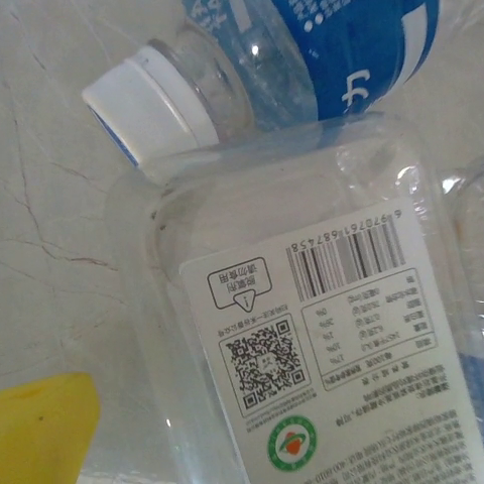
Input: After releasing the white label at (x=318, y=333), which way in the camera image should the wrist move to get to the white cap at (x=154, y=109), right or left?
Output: left
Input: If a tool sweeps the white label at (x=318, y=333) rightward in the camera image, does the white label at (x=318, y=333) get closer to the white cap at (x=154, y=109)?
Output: no
